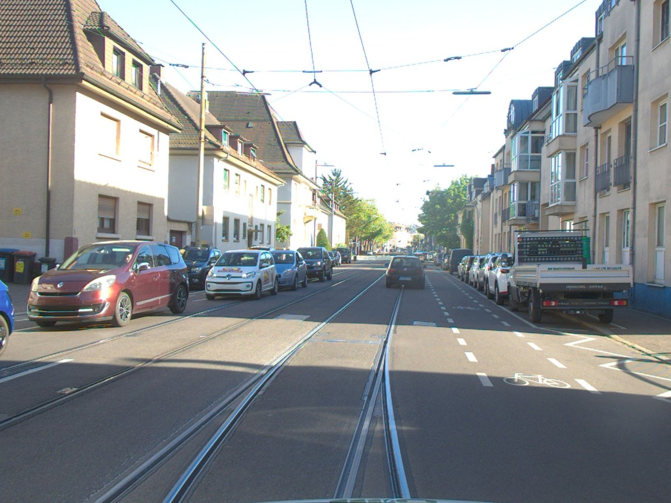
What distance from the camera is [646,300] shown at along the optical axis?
19.3m

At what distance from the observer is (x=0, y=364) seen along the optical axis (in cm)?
875

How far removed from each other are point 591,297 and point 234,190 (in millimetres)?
31747

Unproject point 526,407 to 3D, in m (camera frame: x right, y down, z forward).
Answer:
(1.99, 1.55, 7.03)

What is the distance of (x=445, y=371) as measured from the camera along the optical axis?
8.99 meters

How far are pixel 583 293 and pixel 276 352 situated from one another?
9.15 meters

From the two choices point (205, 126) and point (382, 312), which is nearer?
point (382, 312)

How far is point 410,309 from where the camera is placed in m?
18.4

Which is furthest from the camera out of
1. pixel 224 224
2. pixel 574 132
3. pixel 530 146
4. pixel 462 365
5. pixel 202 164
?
pixel 224 224

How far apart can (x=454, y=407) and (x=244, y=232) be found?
41410 mm

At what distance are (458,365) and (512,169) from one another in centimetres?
3421

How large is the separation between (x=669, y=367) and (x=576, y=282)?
4.90 m

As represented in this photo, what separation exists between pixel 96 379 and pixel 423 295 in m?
18.2

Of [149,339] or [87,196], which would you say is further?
[87,196]

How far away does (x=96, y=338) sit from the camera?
11375 millimetres

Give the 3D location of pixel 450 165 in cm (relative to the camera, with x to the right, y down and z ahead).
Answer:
(936, -668, 5493)

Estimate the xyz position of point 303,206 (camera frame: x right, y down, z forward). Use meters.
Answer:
(-3.31, -4.45, 70.01)

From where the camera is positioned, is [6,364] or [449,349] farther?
[449,349]

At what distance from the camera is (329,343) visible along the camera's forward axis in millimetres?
11275

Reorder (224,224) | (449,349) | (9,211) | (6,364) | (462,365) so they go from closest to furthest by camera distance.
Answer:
(6,364) < (462,365) < (449,349) < (9,211) < (224,224)

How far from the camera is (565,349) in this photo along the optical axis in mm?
11810

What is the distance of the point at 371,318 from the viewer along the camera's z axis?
15566mm

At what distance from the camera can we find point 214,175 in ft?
131
